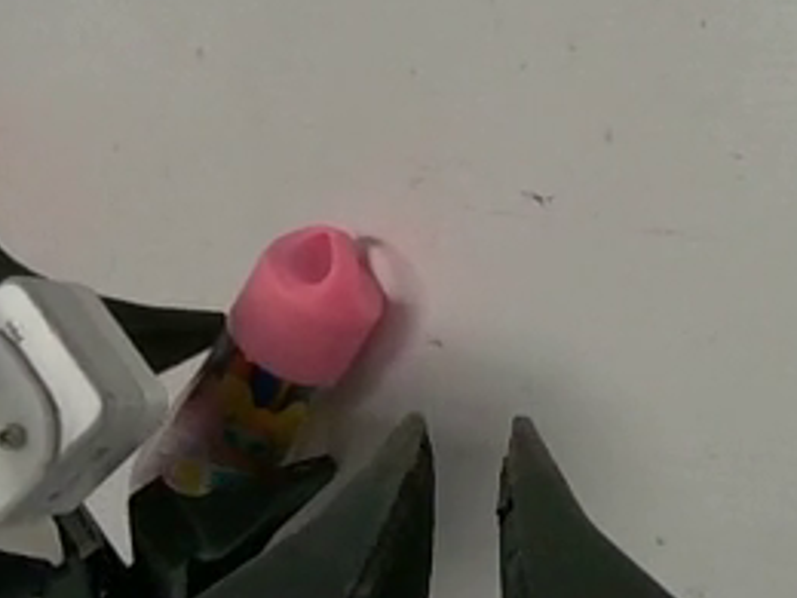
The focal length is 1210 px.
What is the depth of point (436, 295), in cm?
38.0
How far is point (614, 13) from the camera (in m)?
0.33
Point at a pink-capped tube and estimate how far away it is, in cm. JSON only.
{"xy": [311, 305], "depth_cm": 37.5}
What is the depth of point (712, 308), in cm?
31.1
